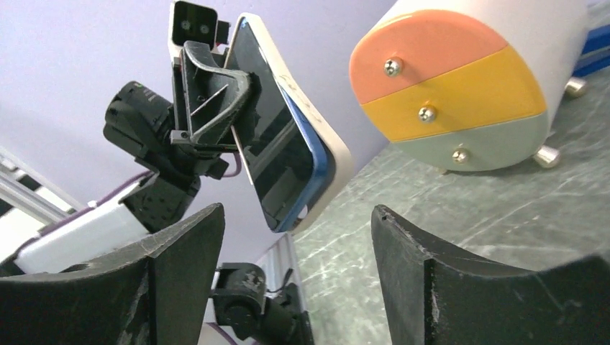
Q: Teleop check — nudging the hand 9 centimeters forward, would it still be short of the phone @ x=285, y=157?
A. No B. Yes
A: A. No
